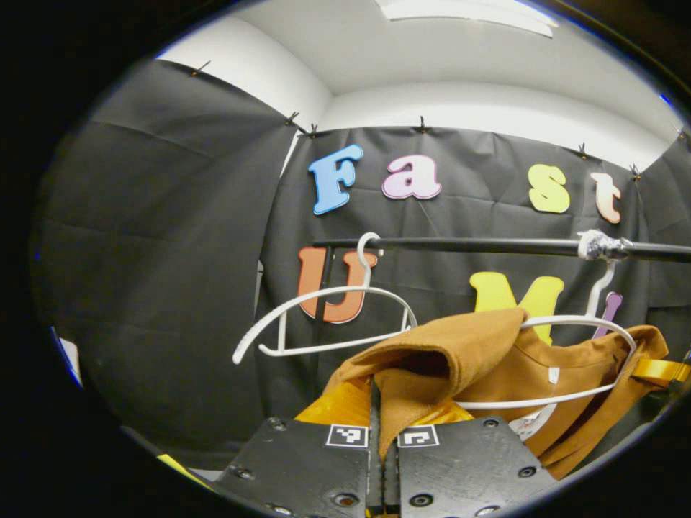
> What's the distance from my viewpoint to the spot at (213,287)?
71.9 centimetres
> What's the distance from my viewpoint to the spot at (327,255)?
41.6 centimetres
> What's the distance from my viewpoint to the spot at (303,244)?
87.5 centimetres
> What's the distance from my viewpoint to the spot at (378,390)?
9.9 centimetres
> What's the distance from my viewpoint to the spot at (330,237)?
85.5 centimetres
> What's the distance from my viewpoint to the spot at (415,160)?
78.4 centimetres
